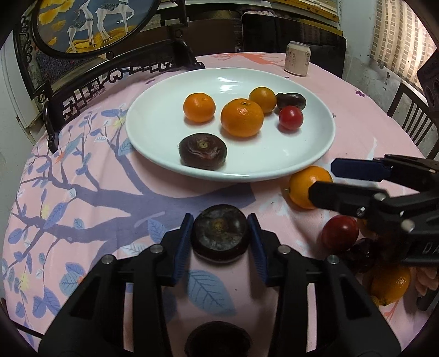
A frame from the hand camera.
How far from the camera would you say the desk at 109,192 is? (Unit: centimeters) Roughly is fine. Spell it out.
Fifteen centimetres.
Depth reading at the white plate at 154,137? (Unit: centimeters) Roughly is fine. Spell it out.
Eighteen centimetres.
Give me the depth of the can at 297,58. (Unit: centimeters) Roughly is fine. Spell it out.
Thirty-one centimetres.
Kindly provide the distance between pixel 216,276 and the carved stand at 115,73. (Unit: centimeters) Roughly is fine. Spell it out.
Forty-two centimetres.
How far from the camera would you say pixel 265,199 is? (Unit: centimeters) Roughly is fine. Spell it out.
Fourteen centimetres.
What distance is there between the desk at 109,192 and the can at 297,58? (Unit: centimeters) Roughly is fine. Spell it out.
Forty-seven centimetres.
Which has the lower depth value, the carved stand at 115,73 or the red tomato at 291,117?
The red tomato.
